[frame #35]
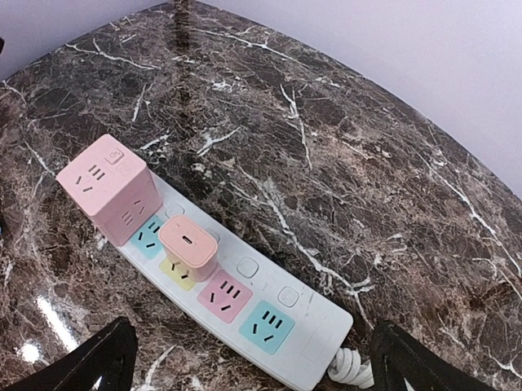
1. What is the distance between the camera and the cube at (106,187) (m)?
0.184 m
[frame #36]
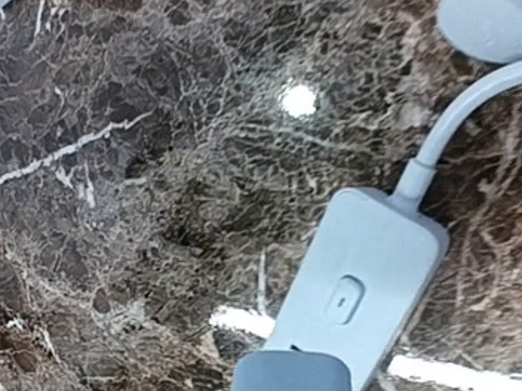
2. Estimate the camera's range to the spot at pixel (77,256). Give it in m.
0.307 m
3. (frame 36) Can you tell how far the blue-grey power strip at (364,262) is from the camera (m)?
0.176 m
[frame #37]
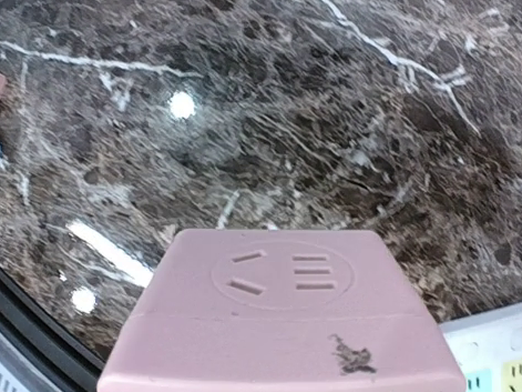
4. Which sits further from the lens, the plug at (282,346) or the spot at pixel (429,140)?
the spot at pixel (429,140)
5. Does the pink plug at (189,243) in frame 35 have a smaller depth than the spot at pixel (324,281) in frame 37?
no
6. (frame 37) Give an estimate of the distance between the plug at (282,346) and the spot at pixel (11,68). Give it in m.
0.400 m
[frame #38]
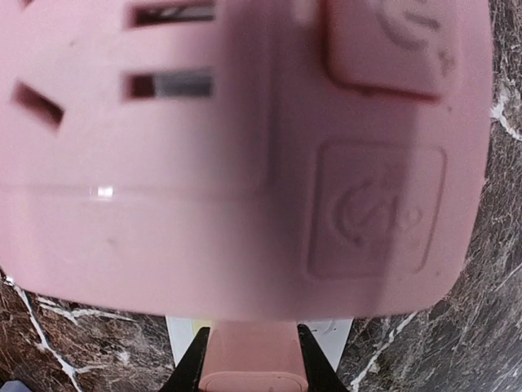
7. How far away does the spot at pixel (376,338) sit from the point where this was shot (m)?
0.147 m
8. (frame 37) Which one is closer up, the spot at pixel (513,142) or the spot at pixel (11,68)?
the spot at pixel (513,142)
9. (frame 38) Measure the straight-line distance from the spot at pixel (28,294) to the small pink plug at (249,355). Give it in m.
0.162 m
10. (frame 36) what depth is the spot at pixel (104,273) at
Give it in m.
0.293 m
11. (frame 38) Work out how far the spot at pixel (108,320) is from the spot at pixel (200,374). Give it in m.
0.104 m
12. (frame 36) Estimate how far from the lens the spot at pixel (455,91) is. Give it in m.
0.180 m
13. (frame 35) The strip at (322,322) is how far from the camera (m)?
0.208 m
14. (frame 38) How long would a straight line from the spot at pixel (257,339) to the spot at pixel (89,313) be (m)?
0.120 m
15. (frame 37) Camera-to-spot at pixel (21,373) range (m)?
0.289 m
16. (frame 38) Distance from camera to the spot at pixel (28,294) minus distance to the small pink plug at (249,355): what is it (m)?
0.067 m
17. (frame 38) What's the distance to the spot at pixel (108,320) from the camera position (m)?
0.138 m
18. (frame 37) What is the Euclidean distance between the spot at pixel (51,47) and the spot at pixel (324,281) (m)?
0.359 m
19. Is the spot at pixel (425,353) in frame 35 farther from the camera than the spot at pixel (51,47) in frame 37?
no
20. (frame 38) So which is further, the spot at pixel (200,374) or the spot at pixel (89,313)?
the spot at pixel (89,313)
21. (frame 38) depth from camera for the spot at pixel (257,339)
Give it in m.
0.074 m
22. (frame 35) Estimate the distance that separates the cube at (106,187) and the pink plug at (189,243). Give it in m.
0.074 m
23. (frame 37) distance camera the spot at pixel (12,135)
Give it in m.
0.312 m
